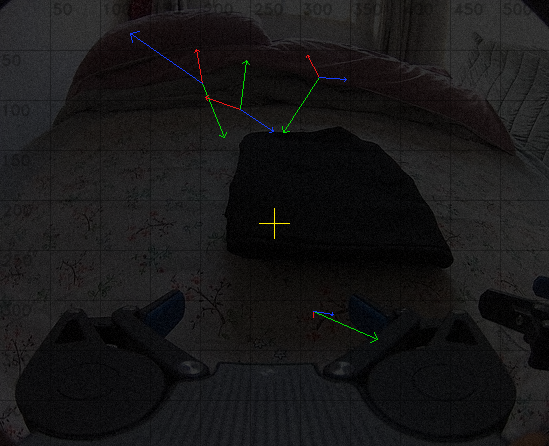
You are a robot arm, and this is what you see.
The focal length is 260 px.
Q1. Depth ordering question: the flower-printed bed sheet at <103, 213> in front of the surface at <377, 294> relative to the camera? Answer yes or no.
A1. No.

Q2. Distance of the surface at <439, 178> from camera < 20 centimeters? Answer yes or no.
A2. No.

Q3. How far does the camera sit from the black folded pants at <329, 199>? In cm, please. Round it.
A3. 26 centimeters.

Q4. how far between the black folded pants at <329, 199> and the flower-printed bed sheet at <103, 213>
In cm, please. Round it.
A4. 26 centimeters.

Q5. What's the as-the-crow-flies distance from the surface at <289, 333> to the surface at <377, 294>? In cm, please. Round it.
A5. 9 centimeters.

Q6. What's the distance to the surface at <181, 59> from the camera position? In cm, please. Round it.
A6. 53 centimeters.

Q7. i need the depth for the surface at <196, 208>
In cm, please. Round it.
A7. 27 centimeters.

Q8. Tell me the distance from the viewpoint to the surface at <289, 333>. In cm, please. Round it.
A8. 18 centimeters.

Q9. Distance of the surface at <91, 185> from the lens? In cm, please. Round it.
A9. 29 centimeters.

